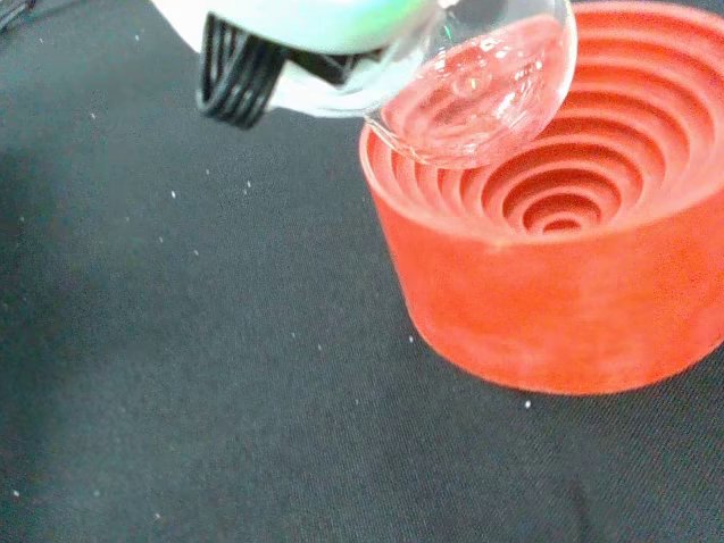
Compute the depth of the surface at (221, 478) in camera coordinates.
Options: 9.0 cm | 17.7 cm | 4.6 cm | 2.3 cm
17.7 cm
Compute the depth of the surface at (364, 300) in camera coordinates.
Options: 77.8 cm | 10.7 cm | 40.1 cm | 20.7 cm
20.7 cm
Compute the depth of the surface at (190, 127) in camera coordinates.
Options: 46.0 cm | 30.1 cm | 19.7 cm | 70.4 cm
30.1 cm
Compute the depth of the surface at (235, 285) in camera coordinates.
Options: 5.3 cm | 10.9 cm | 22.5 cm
22.5 cm
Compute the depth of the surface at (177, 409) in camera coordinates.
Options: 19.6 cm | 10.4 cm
19.6 cm
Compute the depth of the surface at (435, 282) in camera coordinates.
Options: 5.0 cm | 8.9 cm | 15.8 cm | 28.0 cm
15.8 cm
